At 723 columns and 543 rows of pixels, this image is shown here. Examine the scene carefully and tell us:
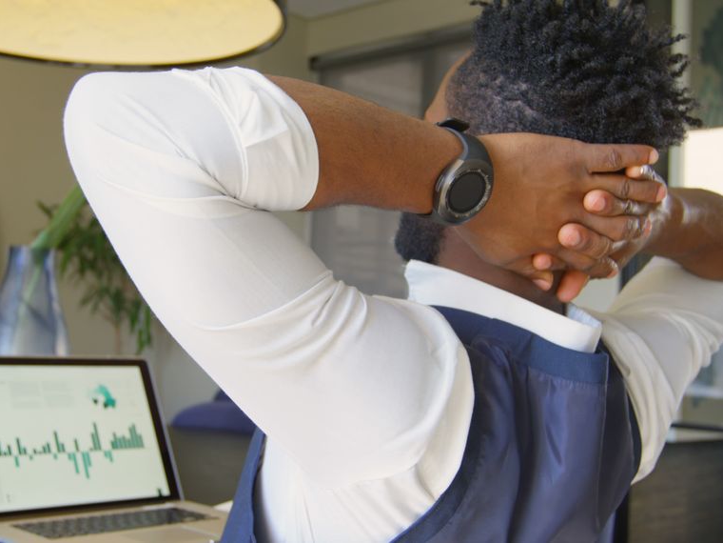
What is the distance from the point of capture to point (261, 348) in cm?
55

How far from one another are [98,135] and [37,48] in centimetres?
114

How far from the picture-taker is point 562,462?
0.72 meters

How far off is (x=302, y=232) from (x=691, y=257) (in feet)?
16.4

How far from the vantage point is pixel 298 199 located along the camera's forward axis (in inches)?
22.4

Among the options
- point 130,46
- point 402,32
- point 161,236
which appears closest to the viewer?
point 161,236

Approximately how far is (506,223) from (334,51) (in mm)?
5366

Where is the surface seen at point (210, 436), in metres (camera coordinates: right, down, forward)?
(-0.36, 0.40, 2.21)

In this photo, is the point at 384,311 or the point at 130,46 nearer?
the point at 384,311

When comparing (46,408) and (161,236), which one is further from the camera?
(46,408)

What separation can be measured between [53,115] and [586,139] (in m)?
4.85

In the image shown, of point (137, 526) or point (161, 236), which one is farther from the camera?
point (137, 526)

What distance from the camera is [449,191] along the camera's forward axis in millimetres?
634

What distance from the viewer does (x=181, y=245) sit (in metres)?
0.53

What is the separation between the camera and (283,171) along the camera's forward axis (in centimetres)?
55

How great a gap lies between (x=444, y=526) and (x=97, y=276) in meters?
4.73

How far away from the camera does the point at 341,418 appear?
0.58 metres

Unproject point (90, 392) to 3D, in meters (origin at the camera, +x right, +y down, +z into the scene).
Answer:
(-0.37, 0.16, 1.24)

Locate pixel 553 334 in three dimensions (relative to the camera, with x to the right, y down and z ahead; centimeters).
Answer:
(16, 5, 77)

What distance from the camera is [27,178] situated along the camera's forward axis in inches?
198

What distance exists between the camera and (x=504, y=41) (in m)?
0.78

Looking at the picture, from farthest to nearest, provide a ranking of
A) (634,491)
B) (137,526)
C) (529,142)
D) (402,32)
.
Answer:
(402,32)
(634,491)
(137,526)
(529,142)

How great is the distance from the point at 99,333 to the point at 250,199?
5.00 metres
